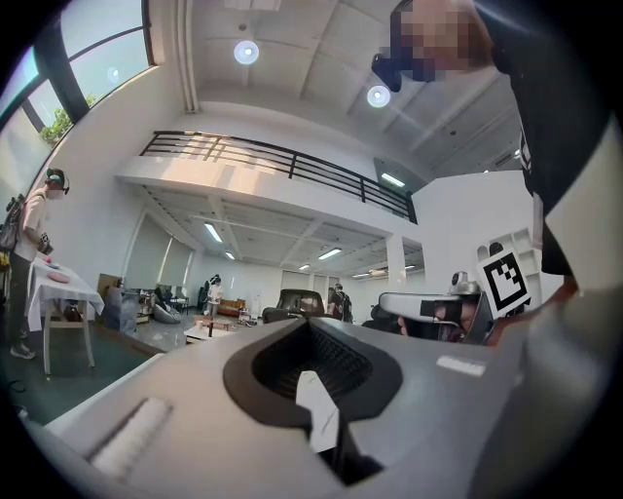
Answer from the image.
closer: the point at (x=258, y=277) or the point at (x=219, y=144) ... the point at (x=219, y=144)
viewer distance to the point at (x=332, y=181) ... 2.85 meters
extra depth of the point at (x=319, y=278) over the point at (x=383, y=142) ... 3.35 meters
farther target (the point at (x=304, y=165), the point at (x=338, y=158)) ... the point at (x=338, y=158)
3D distance between the point at (x=258, y=277) and the point at (x=219, y=144) ... 5.42 meters
